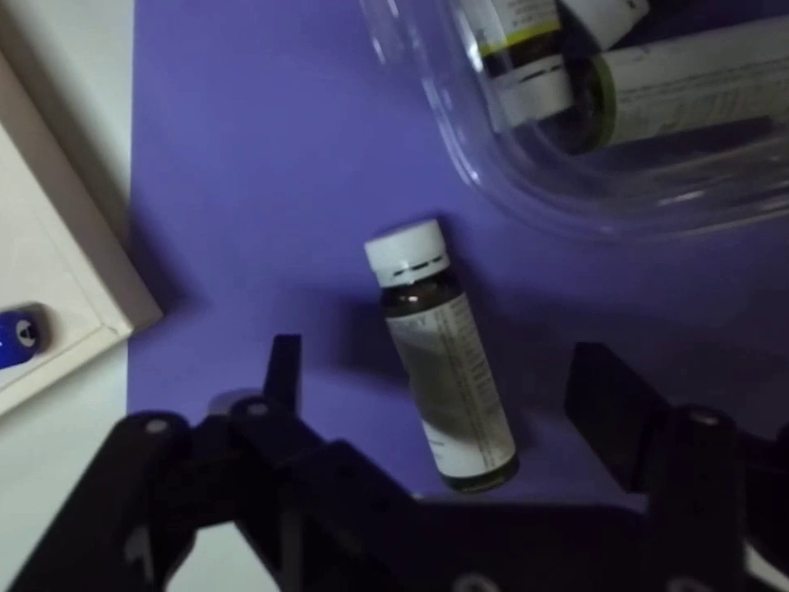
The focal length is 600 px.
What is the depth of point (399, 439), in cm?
19.7
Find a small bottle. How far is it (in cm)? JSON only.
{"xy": [457, 386], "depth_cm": 16.7}
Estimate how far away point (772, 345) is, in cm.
18.2
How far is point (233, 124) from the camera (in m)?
0.183
